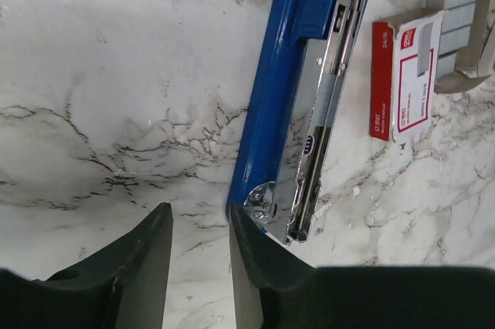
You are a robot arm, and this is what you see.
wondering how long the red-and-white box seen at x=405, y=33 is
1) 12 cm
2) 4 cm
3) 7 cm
3
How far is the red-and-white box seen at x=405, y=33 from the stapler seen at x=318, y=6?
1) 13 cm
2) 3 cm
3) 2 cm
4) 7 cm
4
